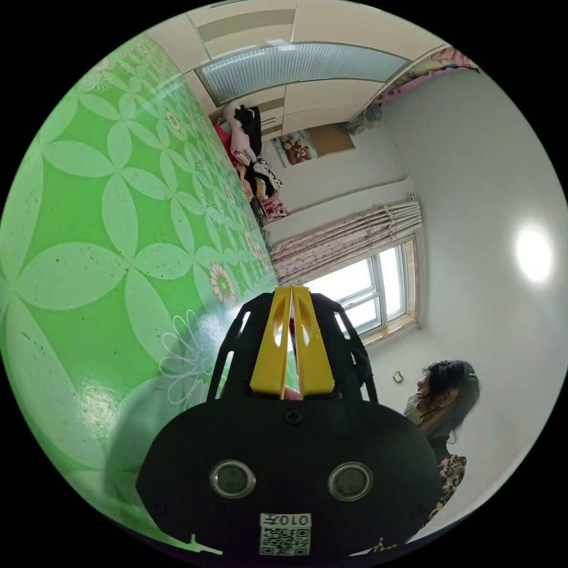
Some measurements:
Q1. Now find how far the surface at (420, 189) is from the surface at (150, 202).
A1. Approx. 3.0 m

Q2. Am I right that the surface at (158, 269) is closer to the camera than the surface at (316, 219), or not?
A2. Yes

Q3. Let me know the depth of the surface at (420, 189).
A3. Approx. 1.7 m

